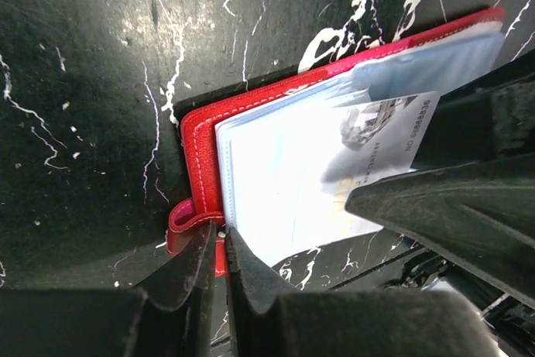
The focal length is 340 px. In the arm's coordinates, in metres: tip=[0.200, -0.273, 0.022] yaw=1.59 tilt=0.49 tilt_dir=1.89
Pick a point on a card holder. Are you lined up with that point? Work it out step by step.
Card holder: at (198, 209)
Where the gripper would land: (211, 219)
Gap right in the image ≈ -0.008 m
Gap up in the image ≈ 0.015 m
Image right, in the arm's axes = (cos(yaw), sin(yaw)) = (cos(1.59), sin(1.59)) = (-0.019, 1.000)
Image up, in the arm's axes = (-sin(yaw), cos(yaw)) = (-1.000, -0.019)
Move = gap right * image right + gap up * image up = -0.008 * (-0.019, 1.000) + 0.015 * (-1.000, -0.019) = (-0.015, -0.008) m
New position = tip + move = (0.200, -0.273) + (-0.015, -0.008) = (0.185, -0.281) m
Length of the move = sqrt((-0.015)^2 + (-0.008)^2) = 0.017 m
Lined up (within 0.02 m)? 0.017 < 0.02, so yes
